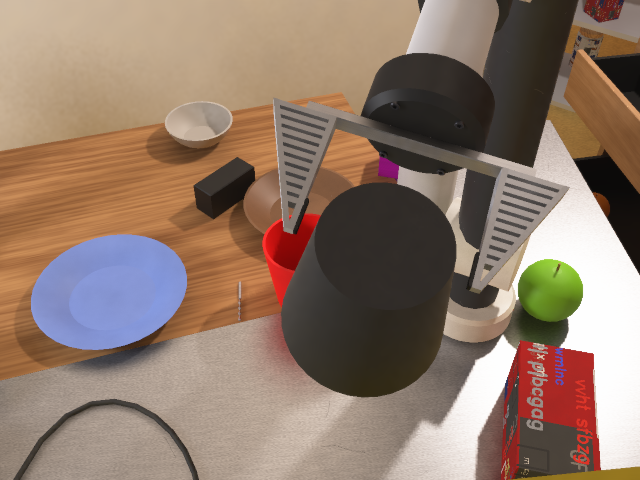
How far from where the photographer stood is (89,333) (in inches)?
29.21

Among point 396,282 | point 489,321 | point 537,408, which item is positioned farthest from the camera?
point 489,321

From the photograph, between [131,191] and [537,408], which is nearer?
[537,408]

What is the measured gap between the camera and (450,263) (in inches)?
11.84

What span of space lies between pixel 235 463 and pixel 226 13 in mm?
846

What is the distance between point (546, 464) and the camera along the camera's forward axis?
1.886 feet

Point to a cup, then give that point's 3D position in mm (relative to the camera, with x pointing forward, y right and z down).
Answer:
(371, 291), at (293, 21, 21)

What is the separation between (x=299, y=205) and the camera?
35.6cm

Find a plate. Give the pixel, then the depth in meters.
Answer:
(108, 292), 0.788 meters

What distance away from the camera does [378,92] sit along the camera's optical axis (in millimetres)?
369

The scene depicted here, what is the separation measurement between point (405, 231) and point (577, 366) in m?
0.41

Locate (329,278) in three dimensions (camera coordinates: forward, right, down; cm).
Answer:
(29.4, 0.4, 1.6)

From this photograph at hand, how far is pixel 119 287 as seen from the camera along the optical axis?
79.3cm

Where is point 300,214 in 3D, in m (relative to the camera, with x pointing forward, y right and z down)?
(0.354, -0.010, -0.013)

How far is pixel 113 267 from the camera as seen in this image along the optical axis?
81.5 cm

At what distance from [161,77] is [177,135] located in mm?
380

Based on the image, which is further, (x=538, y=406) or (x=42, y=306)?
(x=42, y=306)

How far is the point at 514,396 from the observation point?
64.2 cm

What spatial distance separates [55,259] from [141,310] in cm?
12.2
